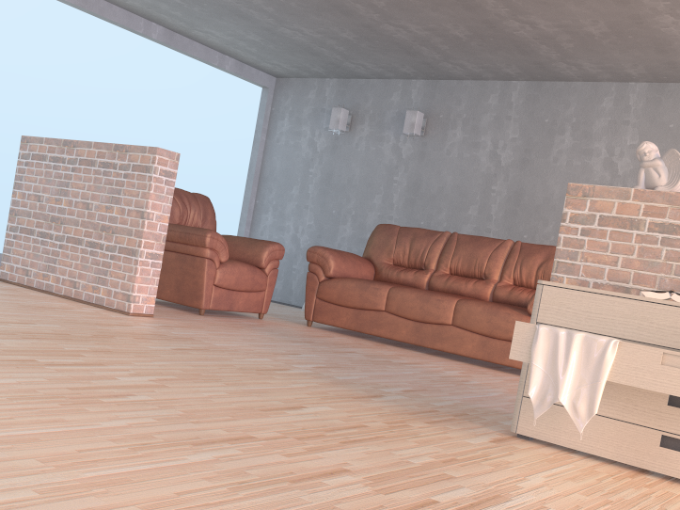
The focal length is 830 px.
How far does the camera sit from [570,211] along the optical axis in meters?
3.67

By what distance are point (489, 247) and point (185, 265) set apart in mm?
2423

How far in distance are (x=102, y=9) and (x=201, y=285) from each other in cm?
296

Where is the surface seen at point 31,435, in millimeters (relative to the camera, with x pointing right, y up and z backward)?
(-753, -440, -1985)

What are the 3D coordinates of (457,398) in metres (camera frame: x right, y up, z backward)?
(0.57, -0.69, -4.04)

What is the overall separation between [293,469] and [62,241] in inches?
152

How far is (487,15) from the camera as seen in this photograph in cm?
610

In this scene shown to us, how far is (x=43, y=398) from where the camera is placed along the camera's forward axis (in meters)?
2.41

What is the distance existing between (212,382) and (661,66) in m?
4.96

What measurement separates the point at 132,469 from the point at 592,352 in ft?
5.51

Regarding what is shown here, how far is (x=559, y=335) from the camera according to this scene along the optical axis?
294 centimetres

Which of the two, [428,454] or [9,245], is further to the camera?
[9,245]

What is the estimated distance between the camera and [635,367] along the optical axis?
9.21 feet

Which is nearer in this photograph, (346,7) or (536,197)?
(346,7)

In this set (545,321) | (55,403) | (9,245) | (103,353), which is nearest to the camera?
(55,403)

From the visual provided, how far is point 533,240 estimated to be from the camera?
7567 mm

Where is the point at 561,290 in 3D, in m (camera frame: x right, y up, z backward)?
(0.83, -0.13, -3.18)

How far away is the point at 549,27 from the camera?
6.16m

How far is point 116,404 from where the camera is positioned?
98.9 inches

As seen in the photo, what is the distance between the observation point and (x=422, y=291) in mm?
6206

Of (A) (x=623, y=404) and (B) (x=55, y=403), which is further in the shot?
(A) (x=623, y=404)

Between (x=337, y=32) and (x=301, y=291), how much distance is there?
289 cm

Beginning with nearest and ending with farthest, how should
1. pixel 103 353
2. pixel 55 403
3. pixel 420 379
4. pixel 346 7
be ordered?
pixel 55 403 → pixel 103 353 → pixel 420 379 → pixel 346 7
